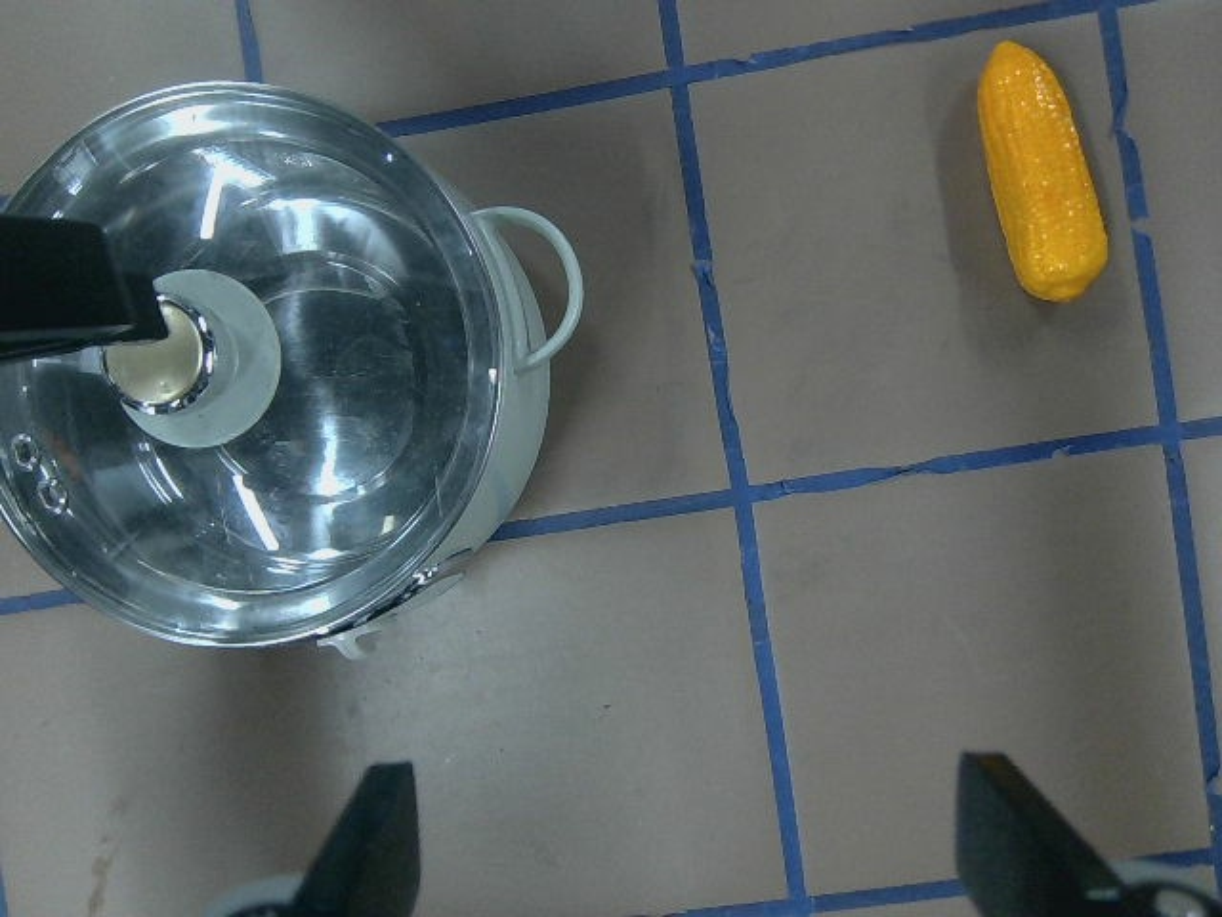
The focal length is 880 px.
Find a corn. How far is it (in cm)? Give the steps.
Pixel: (1041, 169)
Edges: (1001, 42), (1074, 299)
Apparent size = √((1074 − 1001)² + (299 − 42)²) = 267 px
True size ≈ 14.0 cm
Distance = focal length × true size / apparent size = 880 × 14.0 / 267 = 46.1 cm
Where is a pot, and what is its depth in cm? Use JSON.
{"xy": [522, 409], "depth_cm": 42.0}
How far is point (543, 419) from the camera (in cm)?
47.4
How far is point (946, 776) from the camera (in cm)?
49.8
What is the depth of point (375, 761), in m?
0.521
